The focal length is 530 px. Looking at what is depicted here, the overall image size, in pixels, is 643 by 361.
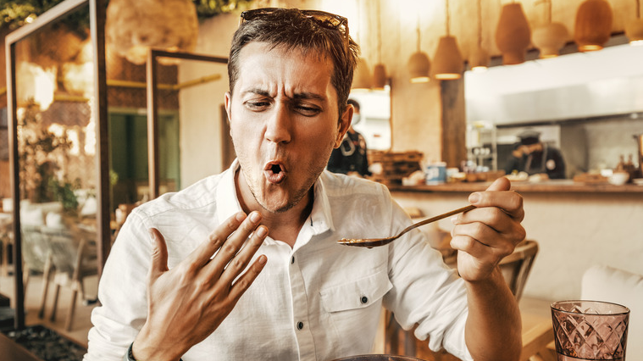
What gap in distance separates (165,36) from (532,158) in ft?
14.6

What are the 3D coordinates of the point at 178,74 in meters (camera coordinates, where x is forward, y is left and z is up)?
(8.86, 2.38, 1.77)

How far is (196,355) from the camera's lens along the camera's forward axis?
1.20 m

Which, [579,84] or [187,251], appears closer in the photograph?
[187,251]

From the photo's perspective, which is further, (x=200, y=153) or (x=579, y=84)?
(x=200, y=153)

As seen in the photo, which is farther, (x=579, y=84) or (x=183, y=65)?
(x=183, y=65)

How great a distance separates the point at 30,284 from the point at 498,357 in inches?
234

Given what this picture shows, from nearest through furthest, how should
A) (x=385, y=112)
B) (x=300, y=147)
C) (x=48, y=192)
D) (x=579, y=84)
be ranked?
(x=300, y=147), (x=48, y=192), (x=579, y=84), (x=385, y=112)

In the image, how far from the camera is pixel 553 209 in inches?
183

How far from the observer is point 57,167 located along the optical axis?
150 inches

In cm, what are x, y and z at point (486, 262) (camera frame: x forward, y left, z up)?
(97, -30, -15)

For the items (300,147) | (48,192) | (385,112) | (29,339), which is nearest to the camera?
(300,147)

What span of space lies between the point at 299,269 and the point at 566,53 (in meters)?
4.76

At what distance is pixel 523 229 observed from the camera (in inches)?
37.3

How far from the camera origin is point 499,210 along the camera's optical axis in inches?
35.7

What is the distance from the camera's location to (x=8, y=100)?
11.0 feet

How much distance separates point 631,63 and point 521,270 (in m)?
4.23

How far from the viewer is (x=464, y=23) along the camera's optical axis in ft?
19.4

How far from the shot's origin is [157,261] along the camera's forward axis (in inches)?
34.5

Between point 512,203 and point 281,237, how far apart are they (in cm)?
58

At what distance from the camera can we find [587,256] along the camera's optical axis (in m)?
4.45

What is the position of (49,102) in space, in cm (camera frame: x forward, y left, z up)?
(471, 241, 69)

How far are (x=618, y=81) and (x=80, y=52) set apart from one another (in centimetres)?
579
